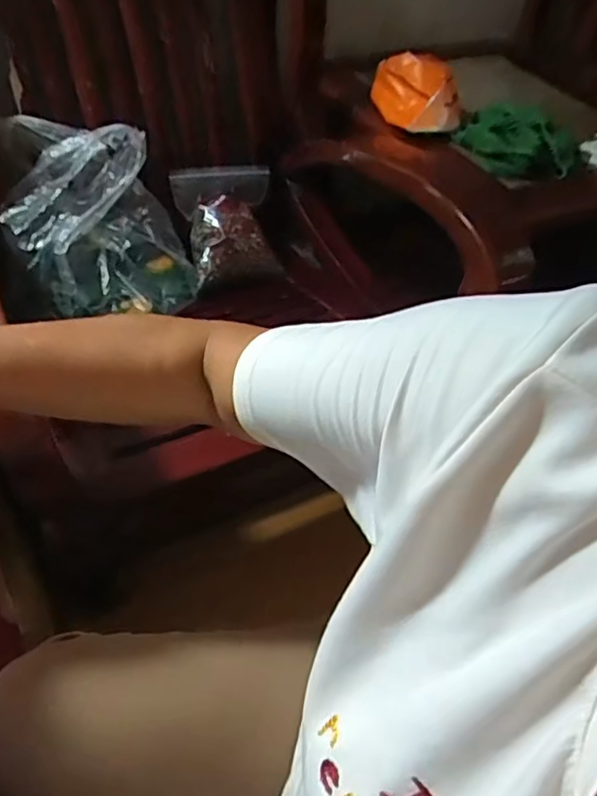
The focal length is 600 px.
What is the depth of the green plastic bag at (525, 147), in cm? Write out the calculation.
Edge pixels: (477, 110), (565, 177)
Actual size ≈ 15.2 cm
Size in the image = √((565 − 477)² + (177 − 110)²) = 111 px
Depth = focal length × actual size ÷ size in the image = 600 × 15.2 ÷ 111 = 82.2 cm
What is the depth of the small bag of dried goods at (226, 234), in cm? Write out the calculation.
Edge pixels: (216, 166), (234, 280)
Actual size ≈ 19.3 cm
Size in the image = √((234 − 216)² + (280 − 166)²) = 115 px
Depth = focal length × actual size ÷ size in the image = 600 × 19.3 ÷ 115 = 100.7 cm
